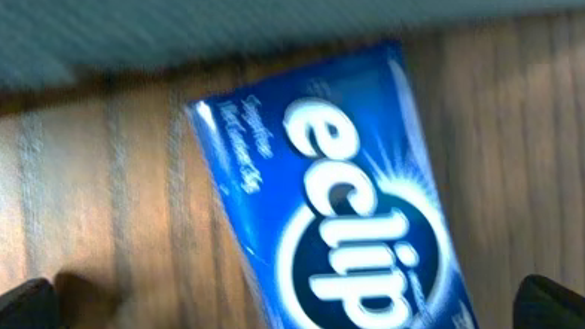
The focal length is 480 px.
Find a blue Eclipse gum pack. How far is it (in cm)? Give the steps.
Position in the image: (310, 136)
Opposite edges: (250, 280), (445, 224)
Span in pixels = √((445 − 250)² + (280 − 224)²) = 203 px
Actual span ≈ 3.5 cm
Depth = focal length × actual span / span in pixels = 480 × 3.5 / 203 = 8.3 cm
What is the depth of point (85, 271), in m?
0.100
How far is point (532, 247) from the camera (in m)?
0.114
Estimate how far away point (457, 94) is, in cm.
10.8
